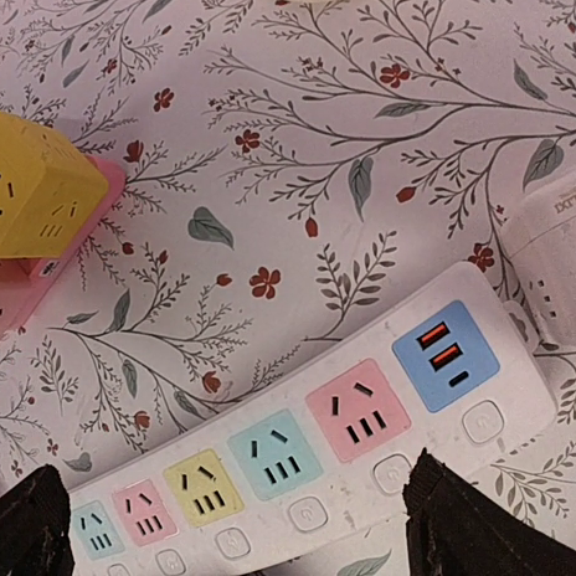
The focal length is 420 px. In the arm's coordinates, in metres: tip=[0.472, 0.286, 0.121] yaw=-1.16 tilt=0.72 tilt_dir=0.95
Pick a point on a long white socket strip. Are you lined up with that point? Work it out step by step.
Long white socket strip: at (202, 514)
Spot straight below the gripper: (317, 428)
Gap right in the picture ≈ -0.055 m
Gap up in the picture ≈ -0.047 m
Picture right, in the arm's axes = (cos(yaw), sin(yaw)) = (cos(-1.16), sin(-1.16)) = (0.399, -0.917)
Picture up, in the arm's axes = (-sin(yaw), cos(yaw)) = (0.917, 0.399)
Move = gap right × picture right + gap up × picture up = -0.055 × (0.399, -0.917) + (-0.047) × (0.917, 0.399) = (-0.065, 0.032) m
Target = tip + move = (0.472, 0.286) + (-0.065, 0.032) = (0.407, 0.318) m
Distance to move = √((-0.065)² + 0.032²) = 0.072 m
Lined up (within 0.02 m)? 0.072 ≥ 0.02, so no
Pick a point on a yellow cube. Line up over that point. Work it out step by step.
Yellow cube: at (24, 190)
Spot straight below the gripper: (317, 428)
Gap right in the picture ≈ -0.120 m
Gap up in the picture ≈ 0.109 m
Picture right, in the arm's axes = (cos(yaw), sin(yaw)) = (cos(-1.16), sin(-1.16)) = (0.399, -0.917)
Picture up, in the arm's axes = (-sin(yaw), cos(yaw)) = (0.917, 0.399)
Move = gap right × picture right + gap up × picture up = -0.120 × (0.399, -0.917) + 0.109 × (0.917, 0.399) = (0.052, 0.154) m
Target = tip + move = (0.472, 0.286) + (0.052, 0.154) = (0.524, 0.440) m
Distance to move = √(0.052² + 0.154²) = 0.163 m
Lined up already (within 0.02 m)? 0.163 ≥ 0.02, so no
